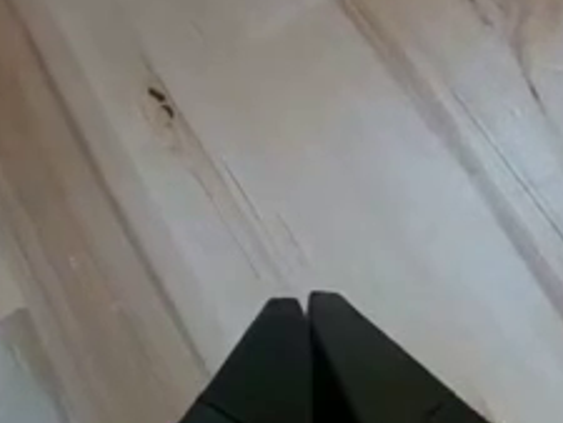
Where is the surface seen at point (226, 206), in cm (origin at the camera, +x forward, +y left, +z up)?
(21.1, 1.5, 0.1)

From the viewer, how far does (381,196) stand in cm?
20.4

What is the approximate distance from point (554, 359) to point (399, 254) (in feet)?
0.137

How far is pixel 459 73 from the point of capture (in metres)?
0.207

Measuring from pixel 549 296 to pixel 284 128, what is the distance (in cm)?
7.6

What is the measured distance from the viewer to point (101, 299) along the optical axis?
0.211 m

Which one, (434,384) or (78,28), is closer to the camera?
(434,384)

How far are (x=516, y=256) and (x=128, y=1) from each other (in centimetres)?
12.6

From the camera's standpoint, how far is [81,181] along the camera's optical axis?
8.63 inches

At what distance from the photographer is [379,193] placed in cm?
20.5

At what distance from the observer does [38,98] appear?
0.744 ft

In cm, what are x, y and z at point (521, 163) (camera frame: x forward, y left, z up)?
(20.0, -5.7, 1.2)

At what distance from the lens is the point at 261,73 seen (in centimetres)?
21.7

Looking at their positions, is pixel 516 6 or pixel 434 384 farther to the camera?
pixel 516 6

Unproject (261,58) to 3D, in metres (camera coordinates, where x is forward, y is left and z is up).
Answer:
(0.217, 0.006, 0.041)

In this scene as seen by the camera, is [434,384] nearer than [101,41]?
Yes

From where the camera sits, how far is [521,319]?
0.634ft

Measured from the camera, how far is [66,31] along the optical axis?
0.754 feet

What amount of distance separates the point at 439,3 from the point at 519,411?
102mm

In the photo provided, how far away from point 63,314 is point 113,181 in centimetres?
3.8

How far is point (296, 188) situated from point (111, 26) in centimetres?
7.3
